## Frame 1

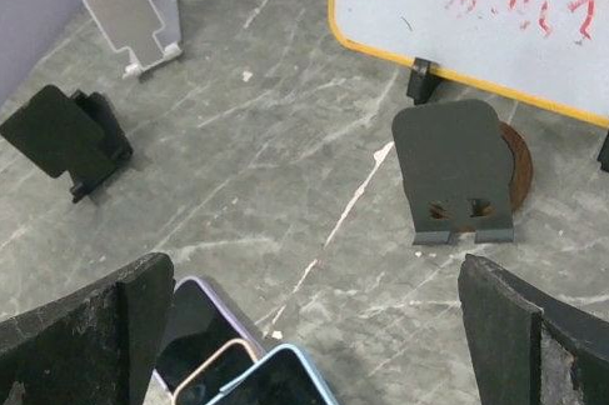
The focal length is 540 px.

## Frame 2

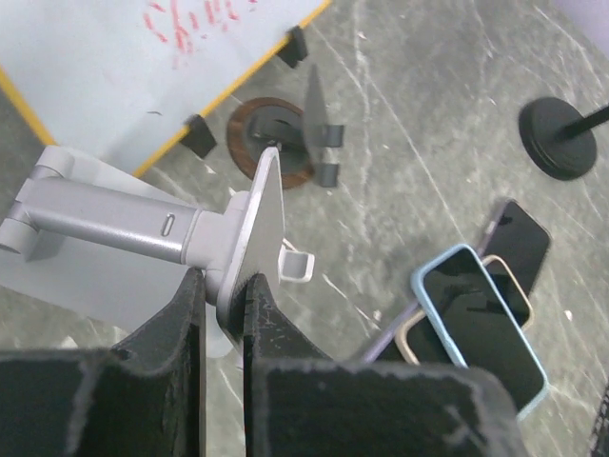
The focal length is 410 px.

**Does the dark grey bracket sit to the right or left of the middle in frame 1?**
right

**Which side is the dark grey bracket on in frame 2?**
left

